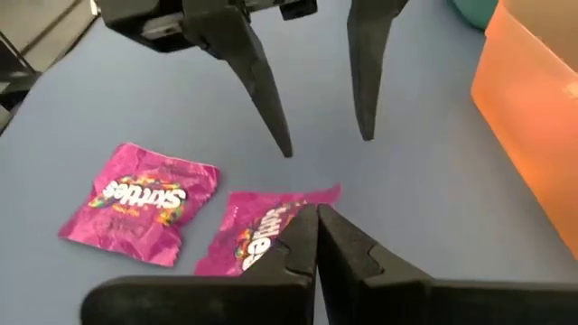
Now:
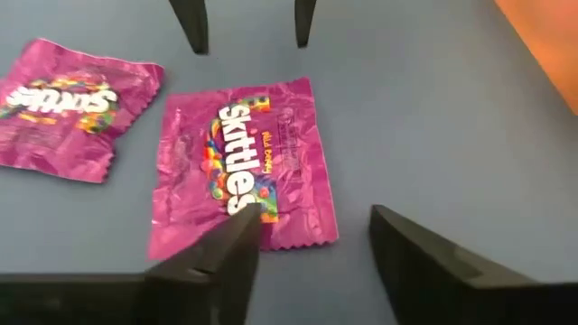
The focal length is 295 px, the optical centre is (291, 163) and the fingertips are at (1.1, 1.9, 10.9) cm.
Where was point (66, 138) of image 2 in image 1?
[147, 228]
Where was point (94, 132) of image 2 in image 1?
[168, 224]
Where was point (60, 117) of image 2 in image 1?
[142, 210]
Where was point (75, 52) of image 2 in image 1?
[153, 153]
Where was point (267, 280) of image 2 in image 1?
out of view
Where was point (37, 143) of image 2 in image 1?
[126, 231]
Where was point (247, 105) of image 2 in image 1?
[287, 205]
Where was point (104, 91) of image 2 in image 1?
[176, 190]
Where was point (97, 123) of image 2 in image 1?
[171, 216]
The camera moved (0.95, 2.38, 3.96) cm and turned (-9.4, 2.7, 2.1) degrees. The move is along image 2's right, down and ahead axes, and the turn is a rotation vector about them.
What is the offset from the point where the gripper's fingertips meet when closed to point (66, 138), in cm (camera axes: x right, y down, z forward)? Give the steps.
Match in image 1: (147, 228)
Lens distortion: small
Without the rotation = (147, 228) rotated by (9.4, -2.7, -2.1) degrees = (135, 185)
Parallax in x = 135 - 66 = 69 px
Pixels from centre = 135 - 291 = -156 px
Depth = (focal length * move right - pixels from centre * move ahead) / parallax = (295 * 0.95 - (-156) * 3.96) / 69 = (280.25 - (-617.76)) / 69 = 898.01 / 69 = 13.0 cm
Right of the camera = (x - centre x) * depth / focal length = (66 - 291) * 13.0 / 295 = -9.9 cm
Down from the camera = (y - centre y) * depth / focal length = (138 - 163) * 13.0 / 295 = -1.1 cm
Offset = (right, down, depth) - fingertips = (-9.9, -1.1, 13.0) - (1.1, 1.9, 10.9) = (-11.0, -3.0, 2.1) cm
Between the fingers? no
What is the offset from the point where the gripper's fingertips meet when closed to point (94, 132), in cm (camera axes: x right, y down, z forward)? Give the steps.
Match in image 1: (168, 224)
Lens distortion: small
Without the rotation = (168, 224) rotated by (9.4, -2.7, -2.1) degrees = (156, 180)
Parallax in x = 156 - 94 = 62 px
Pixels from centre = 156 - 291 = -135 px
Depth = (focal length * move right - pixels from centre * move ahead) / parallax = (295 * 0.95 - (-135) * 3.96) / 62 = (280.25 - (-534.6)) / 62 = 814.85 / 62 = 13.1 cm
Right of the camera = (x - centre x) * depth / focal length = (94 - 291) * 13.1 / 295 = -8.7 cm
Down from the camera = (y - centre y) * depth / focal length = (132 - 163) * 13.1 / 295 = -1.4 cm
Offset = (right, down, depth) - fingertips = (-8.7, -1.4, 13.1) - (1.1, 1.9, 10.9) = (-9.8, -3.3, 2.2) cm
Between the fingers? no
